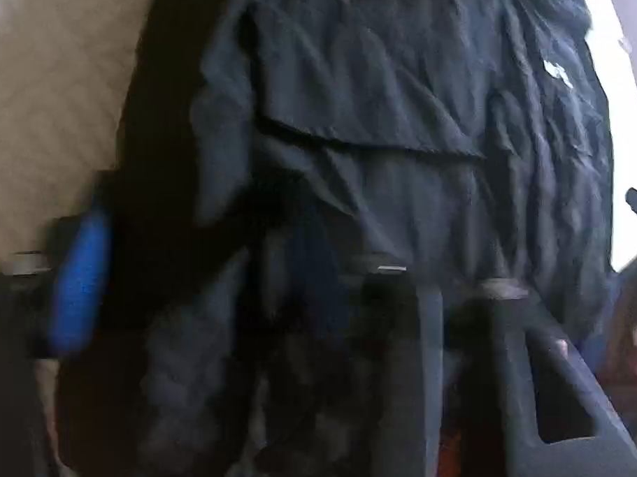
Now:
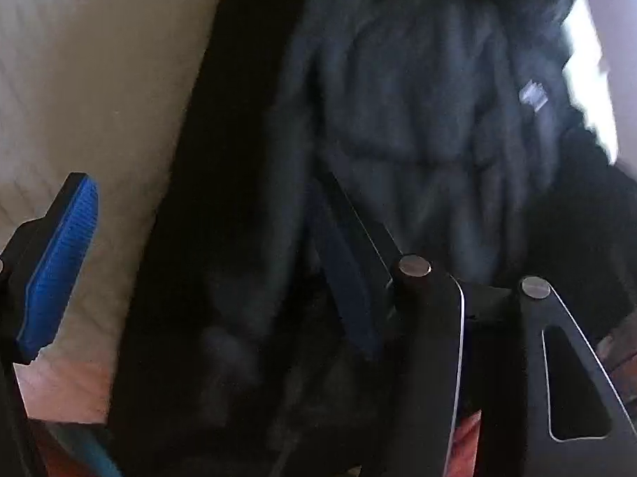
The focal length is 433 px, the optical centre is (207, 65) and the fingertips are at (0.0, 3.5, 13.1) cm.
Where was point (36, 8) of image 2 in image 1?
out of view
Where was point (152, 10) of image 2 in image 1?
[91, 0]
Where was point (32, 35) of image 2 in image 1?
out of view
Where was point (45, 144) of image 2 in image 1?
out of view
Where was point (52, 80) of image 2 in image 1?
out of view
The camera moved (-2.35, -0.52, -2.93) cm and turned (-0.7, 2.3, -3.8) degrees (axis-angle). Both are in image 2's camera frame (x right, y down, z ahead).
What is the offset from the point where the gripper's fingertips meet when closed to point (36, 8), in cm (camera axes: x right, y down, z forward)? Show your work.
Match in image 1: out of view, so can't triangulate
Depth ≈ 14.8 cm
Right of the camera ≈ -6.2 cm
Down from the camera ≈ -2.1 cm
Offset = (right, down, depth) − fingertips = (-6.2, -2.1, 14.8) − (0.0, 3.5, 13.1) = (-6.2, -5.6, 1.7) cm
Between the fingers? no
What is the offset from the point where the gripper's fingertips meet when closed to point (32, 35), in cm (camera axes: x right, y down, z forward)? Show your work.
Match in image 1: out of view, so can't triangulate
Depth ≈ 14.5 cm
Right of the camera ≈ -6.2 cm
Down from the camera ≈ -1.1 cm
Offset = (right, down, depth) − fingertips = (-6.2, -1.1, 14.5) − (0.0, 3.5, 13.1) = (-6.2, -4.6, 1.4) cm
Between the fingers? no
